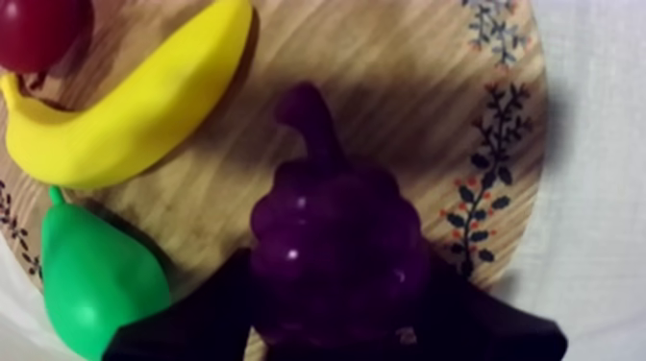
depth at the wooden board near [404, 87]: 134 millimetres
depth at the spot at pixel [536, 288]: 162 millimetres
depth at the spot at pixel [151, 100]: 115 millimetres
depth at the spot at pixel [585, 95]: 129 millimetres
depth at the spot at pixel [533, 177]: 133 millimetres
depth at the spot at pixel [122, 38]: 144 millimetres
